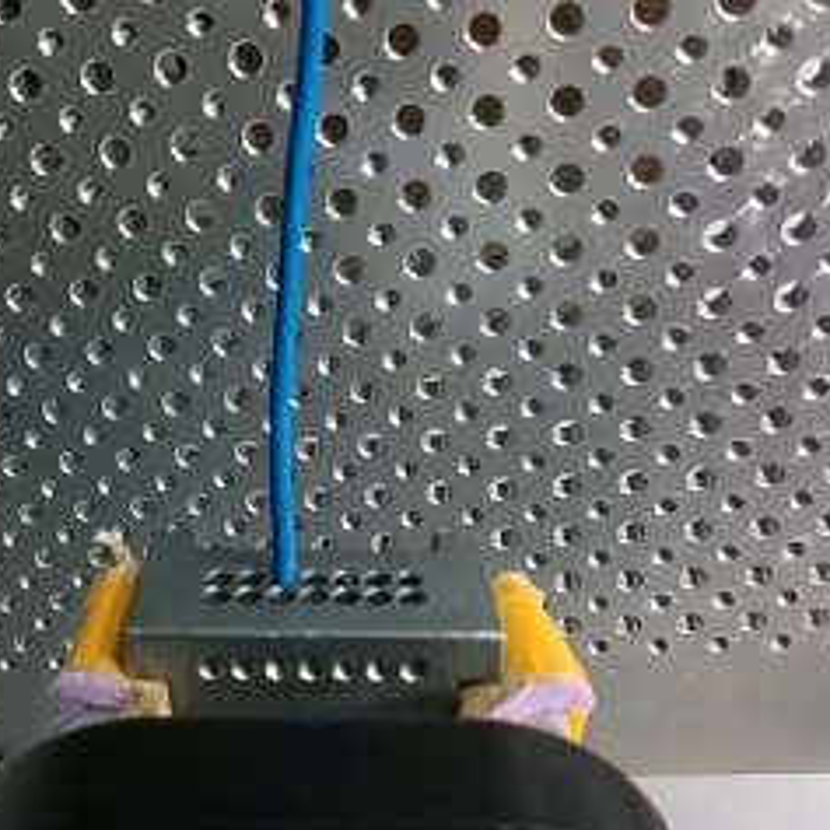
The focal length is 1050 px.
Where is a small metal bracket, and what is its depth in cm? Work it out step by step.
Pixel: (362, 642)
Opposite edges: (131, 625), (499, 630)
Apparent size = √((499 − 131)² + (630 − 625)²) = 368 px
Real size ≈ 3.9 cm
Distance = focal length × real size ÷ apparent size = 1050 × 3.9 ÷ 368 = 11.1 cm
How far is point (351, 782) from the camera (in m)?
0.077
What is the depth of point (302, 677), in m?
0.114
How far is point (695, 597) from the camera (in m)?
0.355
